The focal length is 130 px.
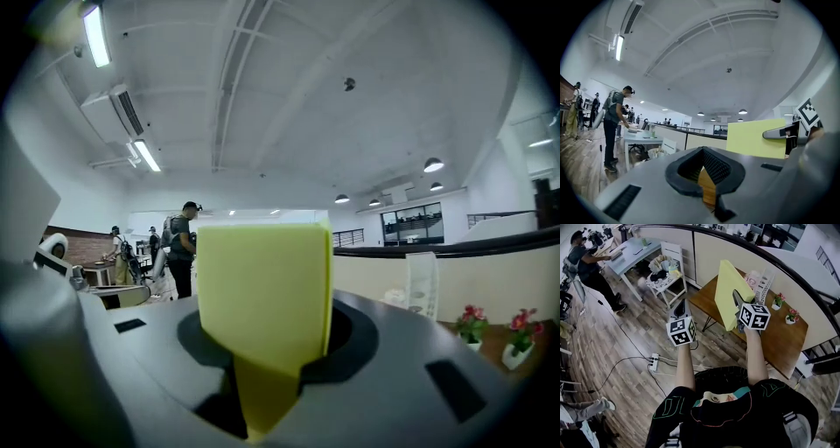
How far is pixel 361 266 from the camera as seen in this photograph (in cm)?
59.3

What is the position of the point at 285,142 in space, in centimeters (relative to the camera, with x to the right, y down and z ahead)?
(12.1, -203.7, 308.5)

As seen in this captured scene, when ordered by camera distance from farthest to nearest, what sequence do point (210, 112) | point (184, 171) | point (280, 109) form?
point (184, 171) → point (280, 109) → point (210, 112)

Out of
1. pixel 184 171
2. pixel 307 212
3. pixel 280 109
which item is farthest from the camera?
pixel 307 212

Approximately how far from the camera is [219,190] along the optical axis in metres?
3.924

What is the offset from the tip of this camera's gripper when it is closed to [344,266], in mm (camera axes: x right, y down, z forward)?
(367, 202, 581)

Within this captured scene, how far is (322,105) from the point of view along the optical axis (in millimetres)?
1995

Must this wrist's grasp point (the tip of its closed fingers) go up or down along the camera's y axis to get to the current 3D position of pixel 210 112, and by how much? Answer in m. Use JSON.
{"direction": "up", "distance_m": 1.998}

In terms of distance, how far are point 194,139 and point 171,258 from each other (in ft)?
8.603

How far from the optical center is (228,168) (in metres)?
3.775

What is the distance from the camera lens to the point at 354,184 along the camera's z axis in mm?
5398

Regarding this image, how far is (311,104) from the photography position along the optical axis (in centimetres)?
199.2

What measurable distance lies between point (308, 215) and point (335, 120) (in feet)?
14.102

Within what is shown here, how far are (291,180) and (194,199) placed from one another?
3457 mm

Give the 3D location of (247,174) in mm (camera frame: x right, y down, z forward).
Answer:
(-1155, -1614, 4305)

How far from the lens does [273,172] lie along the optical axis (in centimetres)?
469.7

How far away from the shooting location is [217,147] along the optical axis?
2878mm

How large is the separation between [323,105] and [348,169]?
9.393ft

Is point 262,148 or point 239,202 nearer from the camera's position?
point 262,148

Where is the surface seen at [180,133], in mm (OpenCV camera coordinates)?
(-2106, -1856, 2065)

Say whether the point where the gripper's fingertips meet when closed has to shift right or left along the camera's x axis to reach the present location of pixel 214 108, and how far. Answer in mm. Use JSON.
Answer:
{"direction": "left", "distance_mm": 1133}

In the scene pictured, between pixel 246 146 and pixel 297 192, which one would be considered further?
pixel 297 192

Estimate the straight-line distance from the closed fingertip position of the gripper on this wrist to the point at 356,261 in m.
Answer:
0.669

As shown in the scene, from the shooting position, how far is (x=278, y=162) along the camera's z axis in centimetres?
400.8

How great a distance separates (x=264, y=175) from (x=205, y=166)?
180.0 centimetres

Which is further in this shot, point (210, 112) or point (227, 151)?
point (227, 151)

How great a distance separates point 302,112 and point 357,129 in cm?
148.2
